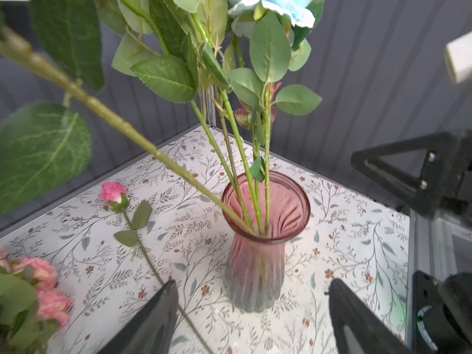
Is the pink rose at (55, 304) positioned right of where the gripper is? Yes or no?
No

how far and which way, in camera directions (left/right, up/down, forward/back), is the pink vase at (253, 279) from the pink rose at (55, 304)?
Right 29.0 cm, up 4.4 cm, back 2.1 cm

